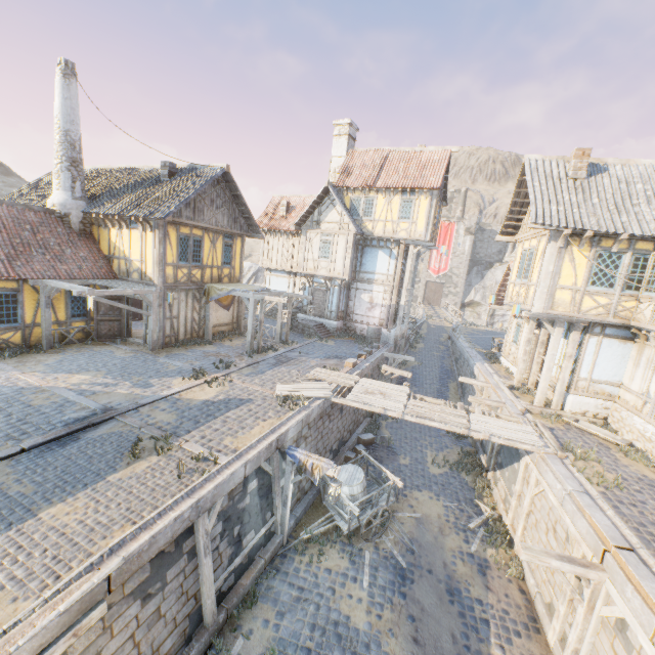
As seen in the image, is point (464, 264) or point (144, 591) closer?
point (144, 591)

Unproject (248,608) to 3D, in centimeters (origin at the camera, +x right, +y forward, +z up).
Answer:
(-186, 770, -660)

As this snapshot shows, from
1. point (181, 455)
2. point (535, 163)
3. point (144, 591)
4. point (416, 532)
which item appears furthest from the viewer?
point (535, 163)

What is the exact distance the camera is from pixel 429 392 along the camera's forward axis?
22.3 m

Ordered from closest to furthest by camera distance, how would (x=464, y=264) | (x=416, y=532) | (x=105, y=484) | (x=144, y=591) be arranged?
(x=144, y=591), (x=105, y=484), (x=416, y=532), (x=464, y=264)

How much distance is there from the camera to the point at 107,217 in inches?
592

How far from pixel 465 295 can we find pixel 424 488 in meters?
46.7

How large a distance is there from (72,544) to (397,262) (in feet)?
67.2

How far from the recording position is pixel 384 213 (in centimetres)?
2102

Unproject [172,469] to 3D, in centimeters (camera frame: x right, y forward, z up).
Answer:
(-346, 731, -316)

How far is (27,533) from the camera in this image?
17.6 feet

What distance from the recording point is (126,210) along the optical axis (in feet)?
47.5

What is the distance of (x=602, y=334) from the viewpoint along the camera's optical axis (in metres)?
12.3

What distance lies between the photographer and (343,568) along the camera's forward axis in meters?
9.03

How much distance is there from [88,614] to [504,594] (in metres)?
9.70

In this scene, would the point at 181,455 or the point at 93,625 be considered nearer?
the point at 93,625

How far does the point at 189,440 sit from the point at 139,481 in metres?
1.67

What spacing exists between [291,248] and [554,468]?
21114 millimetres

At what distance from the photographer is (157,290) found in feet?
47.6

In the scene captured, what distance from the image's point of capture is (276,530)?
369 inches

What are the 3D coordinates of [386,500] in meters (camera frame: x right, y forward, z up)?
(1.84, 10.22, -5.41)

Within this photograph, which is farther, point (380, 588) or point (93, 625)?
point (380, 588)

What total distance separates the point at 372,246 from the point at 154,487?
18966 mm
